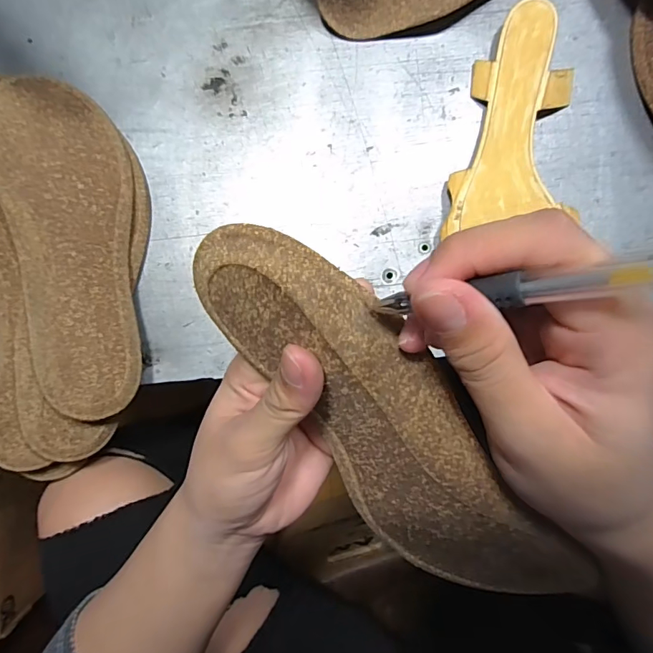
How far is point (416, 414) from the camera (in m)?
0.186
